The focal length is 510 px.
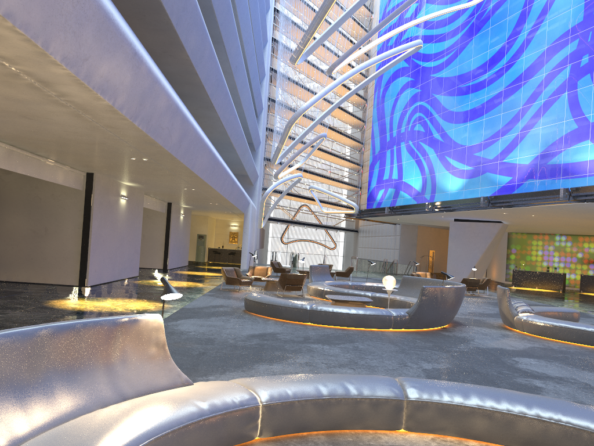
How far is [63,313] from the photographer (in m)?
10.2

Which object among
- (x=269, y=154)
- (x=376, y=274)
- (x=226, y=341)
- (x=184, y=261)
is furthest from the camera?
(x=269, y=154)

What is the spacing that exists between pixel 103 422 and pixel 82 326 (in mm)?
783

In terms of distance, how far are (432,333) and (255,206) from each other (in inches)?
1145

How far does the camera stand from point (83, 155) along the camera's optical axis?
12.3 m

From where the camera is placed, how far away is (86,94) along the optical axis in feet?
22.4

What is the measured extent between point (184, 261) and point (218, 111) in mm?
14493

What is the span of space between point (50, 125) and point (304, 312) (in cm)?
596

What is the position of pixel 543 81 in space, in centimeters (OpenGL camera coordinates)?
(1177, 762, -2458)

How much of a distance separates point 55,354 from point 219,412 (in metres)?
1.25

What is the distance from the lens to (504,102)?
88.7 feet

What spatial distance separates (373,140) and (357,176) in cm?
1835

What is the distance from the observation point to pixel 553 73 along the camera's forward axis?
946 inches

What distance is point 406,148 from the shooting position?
36310mm

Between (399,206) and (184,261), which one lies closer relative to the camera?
(184,261)

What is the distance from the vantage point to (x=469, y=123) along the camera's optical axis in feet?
97.5

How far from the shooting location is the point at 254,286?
1984 centimetres

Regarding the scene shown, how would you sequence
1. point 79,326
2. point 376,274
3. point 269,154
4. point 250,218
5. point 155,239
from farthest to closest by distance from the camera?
1. point 269,154
2. point 376,274
3. point 250,218
4. point 155,239
5. point 79,326

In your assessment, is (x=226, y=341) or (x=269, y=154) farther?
(x=269, y=154)

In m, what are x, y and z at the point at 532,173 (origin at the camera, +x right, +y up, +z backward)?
(11.36, 3.22, -24.84)

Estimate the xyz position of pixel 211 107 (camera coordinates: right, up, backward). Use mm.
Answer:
(-3291, 5105, -19776)

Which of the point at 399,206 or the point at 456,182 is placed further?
the point at 399,206

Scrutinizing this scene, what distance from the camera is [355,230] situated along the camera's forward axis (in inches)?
2359
